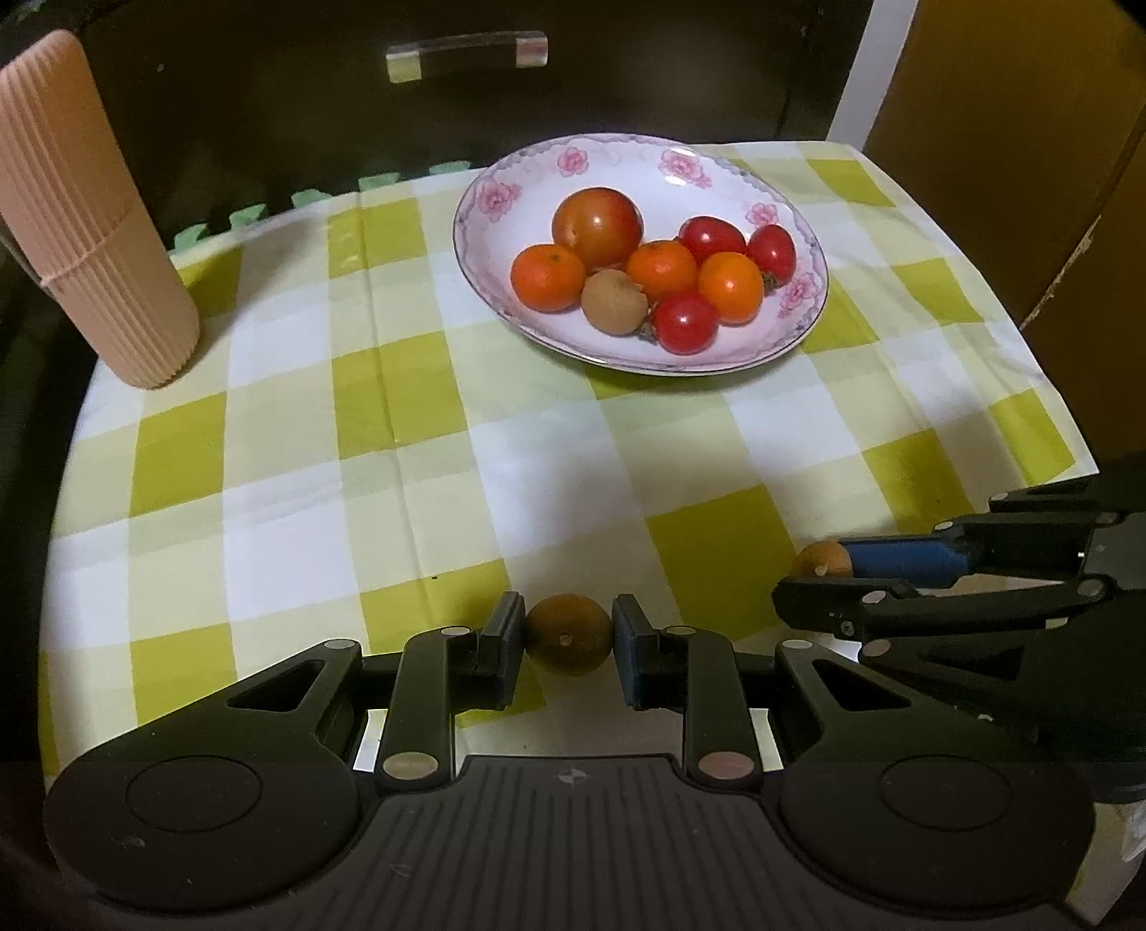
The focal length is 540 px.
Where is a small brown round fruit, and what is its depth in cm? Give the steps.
Pixel: (569, 633)
Edges: (569, 594), (569, 674)
Span in the image = 674 - 594 = 80 px
Real span ≈ 2.2 cm
Distance from the camera = focal length · real span / span in the image = 540 · 2.2 / 80 = 14.8 cm
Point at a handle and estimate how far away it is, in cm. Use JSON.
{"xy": [466, 53], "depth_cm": 21.7}
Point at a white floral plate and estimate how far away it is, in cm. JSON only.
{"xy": [501, 301], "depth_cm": 21.1}
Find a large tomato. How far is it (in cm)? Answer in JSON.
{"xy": [596, 225], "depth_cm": 22.0}
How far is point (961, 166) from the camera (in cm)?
54.1
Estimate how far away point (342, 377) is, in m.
0.223
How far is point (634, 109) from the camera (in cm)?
28.8
